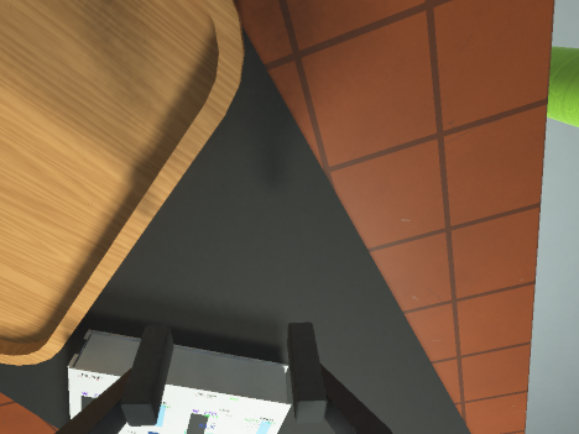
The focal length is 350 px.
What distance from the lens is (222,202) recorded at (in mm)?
155

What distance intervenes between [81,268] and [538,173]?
0.696 feet

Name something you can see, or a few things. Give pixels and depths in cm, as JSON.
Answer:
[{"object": "book", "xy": [196, 417], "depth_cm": 18.8}]

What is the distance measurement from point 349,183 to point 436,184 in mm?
37

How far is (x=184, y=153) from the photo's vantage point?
0.430 feet

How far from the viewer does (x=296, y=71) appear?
0.133 metres

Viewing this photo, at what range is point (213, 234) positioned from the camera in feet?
0.532

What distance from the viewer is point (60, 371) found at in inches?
7.92

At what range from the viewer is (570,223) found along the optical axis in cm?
119.4

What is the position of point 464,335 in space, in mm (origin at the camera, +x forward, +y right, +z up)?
(206, 98, -68)

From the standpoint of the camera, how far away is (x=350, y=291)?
0.184 m

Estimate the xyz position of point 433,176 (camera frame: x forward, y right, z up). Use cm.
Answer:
(15.7, 6.0, 1.7)

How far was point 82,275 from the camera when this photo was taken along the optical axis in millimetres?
165
